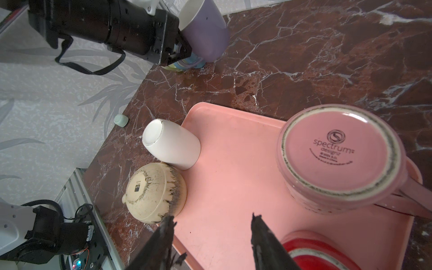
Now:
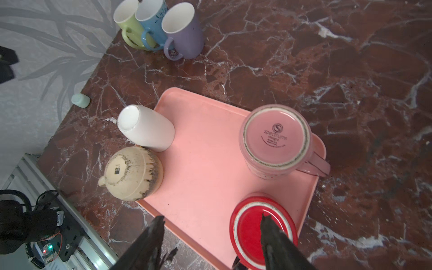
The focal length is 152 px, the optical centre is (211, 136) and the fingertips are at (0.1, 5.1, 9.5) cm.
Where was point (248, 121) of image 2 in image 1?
[289, 128]
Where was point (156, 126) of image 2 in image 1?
[179, 141]
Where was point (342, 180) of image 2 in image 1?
out of view
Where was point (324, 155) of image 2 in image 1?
[420, 181]
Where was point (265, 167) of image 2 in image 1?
[319, 194]
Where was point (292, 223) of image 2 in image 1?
out of view
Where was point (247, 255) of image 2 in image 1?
out of view
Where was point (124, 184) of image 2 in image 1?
[142, 203]
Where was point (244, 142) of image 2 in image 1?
[283, 157]
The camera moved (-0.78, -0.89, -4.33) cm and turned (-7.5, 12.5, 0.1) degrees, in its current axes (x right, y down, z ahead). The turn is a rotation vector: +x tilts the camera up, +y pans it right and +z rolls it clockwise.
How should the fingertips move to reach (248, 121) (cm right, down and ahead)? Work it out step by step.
Match in image 1: (289, 128)
Lens distortion: small
Corrected for the turn = (289, 128) rotated by (7.5, -12.5, -0.1) degrees = (252, 109)
Parallax in y = 109 - 121 = -12 px
Pixels from centre = 109 - 136 = -27 px
Depth = (focal length · move down - pixels from centre · move ahead) / parallax = (152 · (-0.89) - (-27) · (-4.33)) / (-12) = (-135.28 - 116.91) / (-12) = -252.19 / (-12) = 21.0 cm
Right of the camera ≈ 5.2 cm
Down from the camera ≈ -1.9 cm
From the fingertips = (right, down, depth) - fingertips = (5.2, -1.9, 21.0) - (0.1, 5.1, 9.5) = (5.1, -7.0, 11.5) cm
Between the fingers? no
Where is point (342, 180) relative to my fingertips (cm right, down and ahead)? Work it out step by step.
Match in image 1: out of view, so can't triangulate
Depth by eye ≈ 25.1 cm
Right of the camera ≈ 21.7 cm
Down from the camera ≈ 6.9 cm
From the fingertips = (right, down, depth) - fingertips = (21.7, 6.9, 25.1) - (0.1, 5.1, 9.5) = (21.6, 1.8, 15.6) cm
Between the fingers? no
